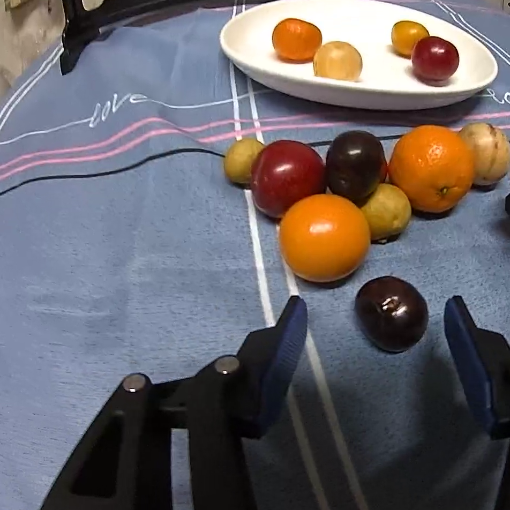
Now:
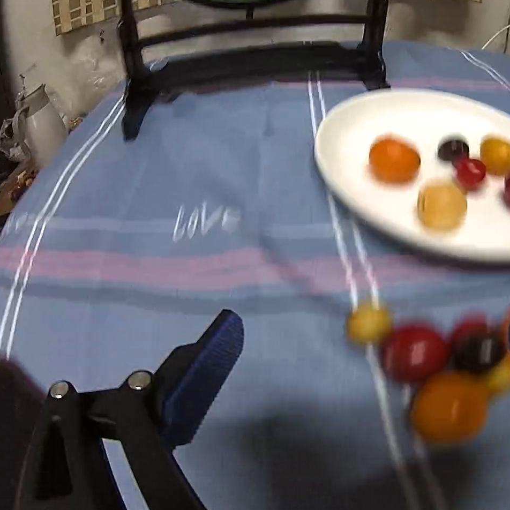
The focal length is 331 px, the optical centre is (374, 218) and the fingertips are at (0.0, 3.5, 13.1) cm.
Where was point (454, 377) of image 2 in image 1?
[327, 199]
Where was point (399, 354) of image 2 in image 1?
[263, 168]
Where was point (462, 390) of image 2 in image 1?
[336, 211]
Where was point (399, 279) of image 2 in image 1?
[289, 126]
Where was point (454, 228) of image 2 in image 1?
[349, 79]
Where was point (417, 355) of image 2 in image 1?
[281, 166]
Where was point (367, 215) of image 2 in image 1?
[262, 75]
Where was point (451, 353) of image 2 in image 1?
[327, 173]
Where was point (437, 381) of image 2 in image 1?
[307, 202]
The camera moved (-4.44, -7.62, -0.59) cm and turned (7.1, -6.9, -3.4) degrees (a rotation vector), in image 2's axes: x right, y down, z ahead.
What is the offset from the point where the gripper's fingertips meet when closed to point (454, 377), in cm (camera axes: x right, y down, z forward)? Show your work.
Match in image 1: (327, 199)
Lens distortion: too large to triangulate
Estimated depth ≈ 15.0 cm
Right of the camera ≈ 4.0 cm
Down from the camera ≈ 8.1 cm
From the fingertips = (right, down, depth) − fingertips = (4.0, 8.1, 15.0) − (0.0, 3.5, 13.1) = (4.0, 4.6, 1.9) cm
Between the fingers? no
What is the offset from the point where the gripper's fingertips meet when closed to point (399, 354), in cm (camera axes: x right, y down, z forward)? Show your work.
Match in image 1: (263, 168)
Lens distortion: too large to triangulate
Estimated depth ≈ 15.5 cm
Right of the camera ≈ 1.3 cm
Down from the camera ≈ 6.8 cm
From the fingertips = (right, down, depth) − fingertips = (1.3, 6.8, 15.5) − (0.0, 3.5, 13.1) = (1.3, 3.3, 2.4) cm
Between the fingers? no
